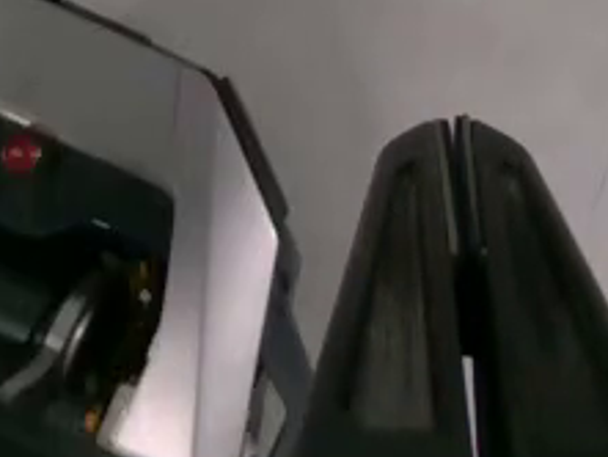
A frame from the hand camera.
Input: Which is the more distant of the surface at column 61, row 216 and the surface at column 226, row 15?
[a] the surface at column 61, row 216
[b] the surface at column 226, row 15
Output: [b]
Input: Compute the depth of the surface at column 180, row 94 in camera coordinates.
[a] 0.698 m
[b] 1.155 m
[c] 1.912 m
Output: [a]
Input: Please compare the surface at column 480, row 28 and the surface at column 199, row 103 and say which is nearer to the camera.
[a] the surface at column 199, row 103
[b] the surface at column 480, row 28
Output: [a]
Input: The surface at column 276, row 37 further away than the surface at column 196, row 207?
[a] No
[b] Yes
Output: [b]
